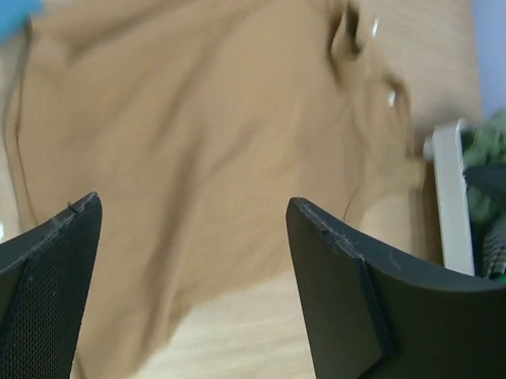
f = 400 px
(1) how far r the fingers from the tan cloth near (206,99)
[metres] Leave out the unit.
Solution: 0.253
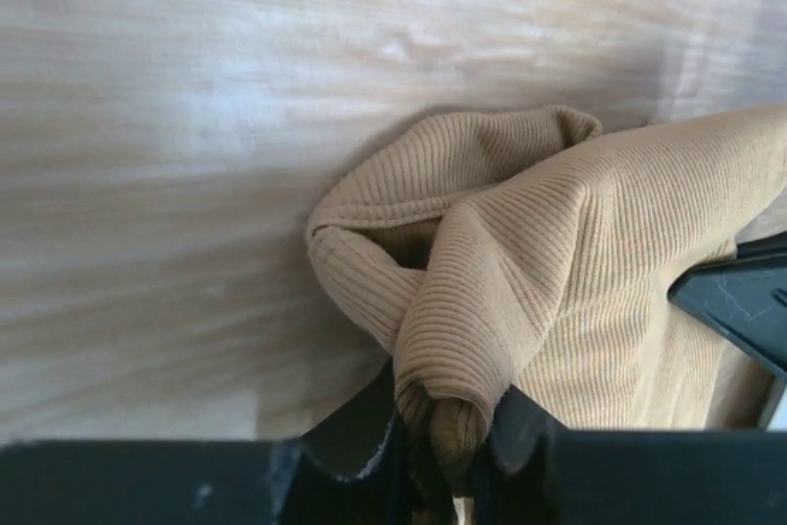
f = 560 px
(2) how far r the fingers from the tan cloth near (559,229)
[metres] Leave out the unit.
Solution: 0.046
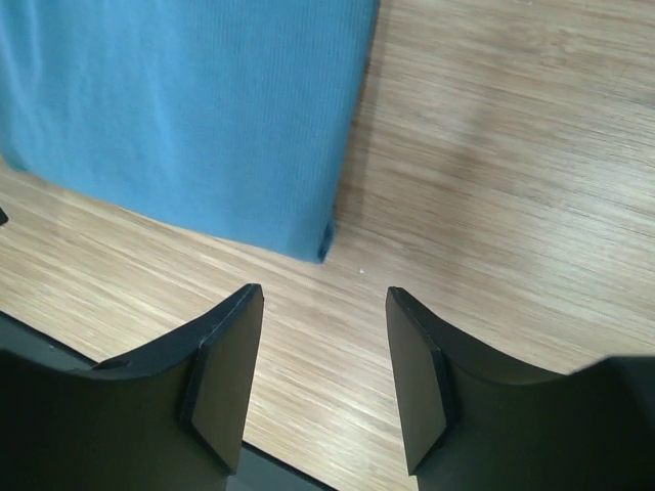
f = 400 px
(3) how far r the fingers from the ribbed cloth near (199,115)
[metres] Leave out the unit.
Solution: 0.091
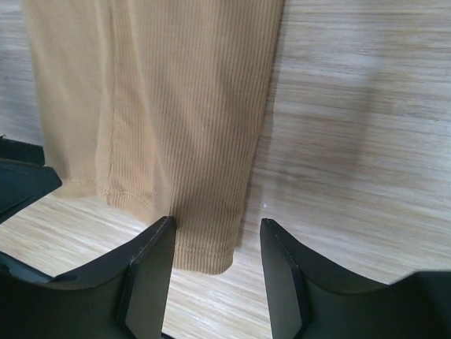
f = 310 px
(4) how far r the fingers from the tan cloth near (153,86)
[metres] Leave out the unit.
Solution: 0.074
